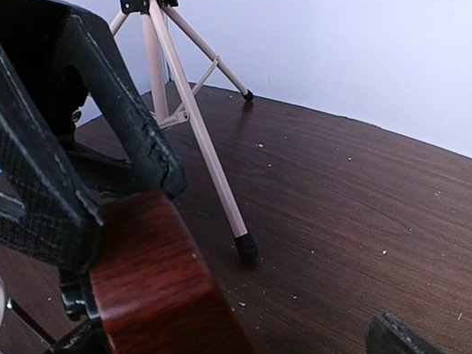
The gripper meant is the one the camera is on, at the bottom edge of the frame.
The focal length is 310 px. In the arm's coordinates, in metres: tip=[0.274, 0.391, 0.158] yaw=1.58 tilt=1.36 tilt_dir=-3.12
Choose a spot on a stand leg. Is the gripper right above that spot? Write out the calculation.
Stand leg: at (246, 248)
Spot straight below the gripper: below the image
Gap right in the image ≈ 0.003 m
Gap up in the image ≈ 0.152 m
Image right, in the arm's axes = (cos(yaw), sin(yaw)) = (cos(1.58), sin(1.58)) = (-0.009, 1.000)
Image up, in the arm's axes = (-sin(yaw), cos(yaw)) = (-1.000, -0.009)
Move = gap right × image right + gap up × image up = 0.003 × (-0.009, 1.000) + 0.152 × (-1.000, -0.009) = (-0.152, 0.002) m
New position = tip + move = (0.274, 0.391) + (-0.152, 0.002) = (0.122, 0.393) m
Distance to move = √((-0.152)² + 0.002²) = 0.152 m
Lined up (within 0.02 m)? 0.152 ≥ 0.02, so no
